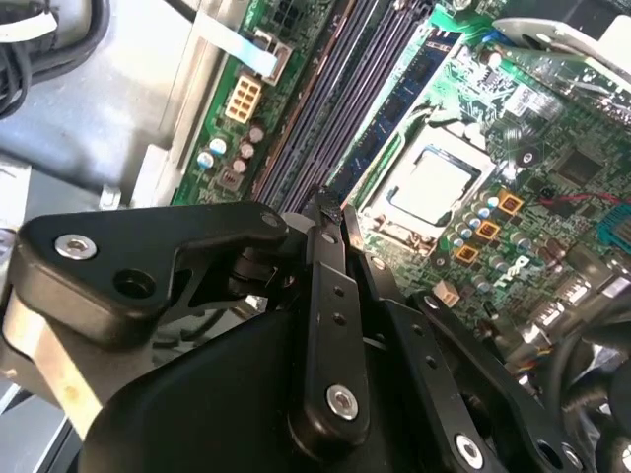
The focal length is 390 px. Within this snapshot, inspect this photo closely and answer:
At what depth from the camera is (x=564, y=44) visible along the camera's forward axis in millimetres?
122

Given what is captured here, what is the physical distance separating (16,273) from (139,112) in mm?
157

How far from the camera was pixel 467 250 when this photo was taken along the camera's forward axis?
0.228 m

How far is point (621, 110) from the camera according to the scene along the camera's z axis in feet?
0.478

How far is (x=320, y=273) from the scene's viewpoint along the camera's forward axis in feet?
0.326

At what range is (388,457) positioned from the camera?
6.5 cm

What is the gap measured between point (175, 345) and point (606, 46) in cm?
28.0

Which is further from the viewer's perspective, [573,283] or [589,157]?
[573,283]

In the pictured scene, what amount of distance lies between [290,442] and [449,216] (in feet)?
0.586

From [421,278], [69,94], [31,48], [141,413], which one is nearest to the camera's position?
[141,413]

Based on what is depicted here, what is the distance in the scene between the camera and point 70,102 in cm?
19.7

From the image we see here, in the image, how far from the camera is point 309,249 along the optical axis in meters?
0.114

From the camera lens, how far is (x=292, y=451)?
6.0 cm

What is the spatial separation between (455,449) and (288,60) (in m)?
0.159

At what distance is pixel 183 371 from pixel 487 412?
6.9cm

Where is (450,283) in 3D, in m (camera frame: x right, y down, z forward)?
(0.086, 0.030, 0.245)

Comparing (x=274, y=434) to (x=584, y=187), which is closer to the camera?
(x=274, y=434)

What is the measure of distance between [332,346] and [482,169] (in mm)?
163

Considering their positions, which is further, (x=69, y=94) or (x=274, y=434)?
(x=69, y=94)

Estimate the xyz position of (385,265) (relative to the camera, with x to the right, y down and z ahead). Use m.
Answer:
(0.024, 0.010, 0.132)

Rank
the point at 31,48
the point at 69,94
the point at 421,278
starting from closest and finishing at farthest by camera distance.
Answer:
the point at 31,48 → the point at 69,94 → the point at 421,278

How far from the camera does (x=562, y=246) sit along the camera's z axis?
23.2 centimetres

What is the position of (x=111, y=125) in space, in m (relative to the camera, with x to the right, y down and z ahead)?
(-0.107, -0.058, 0.204)
